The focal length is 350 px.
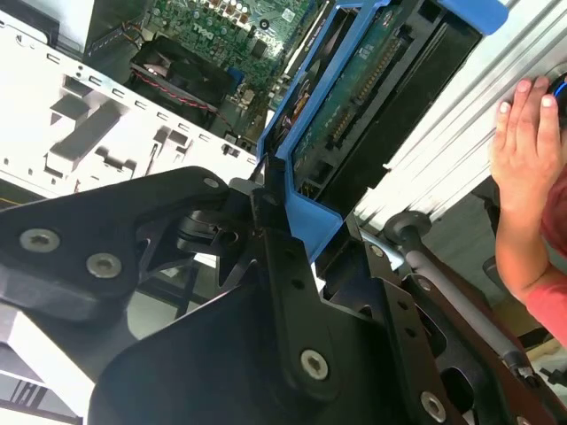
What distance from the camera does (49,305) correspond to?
64 millimetres

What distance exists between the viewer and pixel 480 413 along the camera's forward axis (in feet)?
0.29

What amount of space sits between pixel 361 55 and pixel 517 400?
4.45 inches

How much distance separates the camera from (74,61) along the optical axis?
312mm

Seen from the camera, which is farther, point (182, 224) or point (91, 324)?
point (182, 224)

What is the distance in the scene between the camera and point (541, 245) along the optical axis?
0.61 m

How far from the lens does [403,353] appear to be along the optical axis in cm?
8.0

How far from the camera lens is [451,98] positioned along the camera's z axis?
19.20 inches

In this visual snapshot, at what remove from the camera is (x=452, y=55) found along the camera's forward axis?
0.11 meters

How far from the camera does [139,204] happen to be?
89mm

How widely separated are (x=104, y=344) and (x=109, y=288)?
11 millimetres

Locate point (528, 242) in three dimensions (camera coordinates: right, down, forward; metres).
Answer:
(0.420, 0.055, 0.592)

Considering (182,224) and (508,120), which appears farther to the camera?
(508,120)

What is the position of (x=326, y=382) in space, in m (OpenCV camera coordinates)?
(0.008, 0.032, 0.064)

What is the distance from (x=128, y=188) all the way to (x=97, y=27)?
12.11 inches

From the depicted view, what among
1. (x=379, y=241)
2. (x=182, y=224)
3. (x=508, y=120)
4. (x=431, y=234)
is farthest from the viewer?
(x=431, y=234)

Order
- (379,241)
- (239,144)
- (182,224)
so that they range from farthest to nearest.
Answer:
(379,241) > (239,144) > (182,224)

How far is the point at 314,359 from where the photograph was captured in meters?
0.07

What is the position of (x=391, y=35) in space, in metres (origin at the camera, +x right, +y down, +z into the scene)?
(0.034, -0.055, 0.110)

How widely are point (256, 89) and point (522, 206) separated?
1.445 feet

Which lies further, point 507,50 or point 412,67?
point 507,50

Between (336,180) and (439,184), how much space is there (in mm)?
511

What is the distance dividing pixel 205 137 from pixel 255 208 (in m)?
0.26
